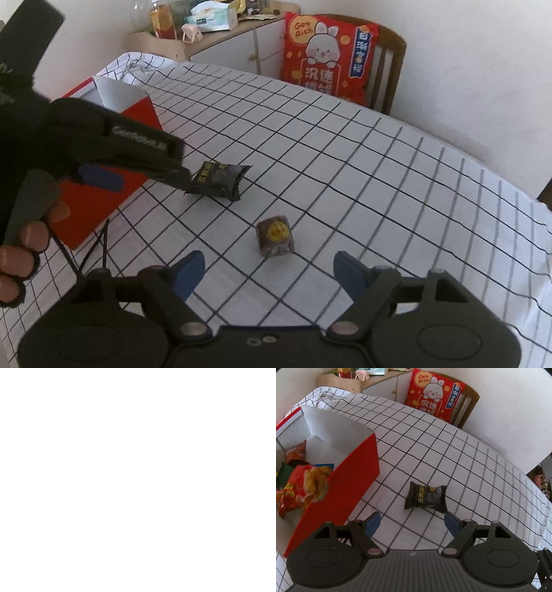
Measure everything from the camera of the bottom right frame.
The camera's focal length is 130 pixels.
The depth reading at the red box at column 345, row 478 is 15.2 cm.
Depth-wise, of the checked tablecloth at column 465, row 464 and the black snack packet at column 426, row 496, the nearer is the black snack packet.
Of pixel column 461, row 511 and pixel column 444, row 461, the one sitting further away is pixel column 444, row 461.
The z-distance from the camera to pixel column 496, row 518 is 24.6 cm.
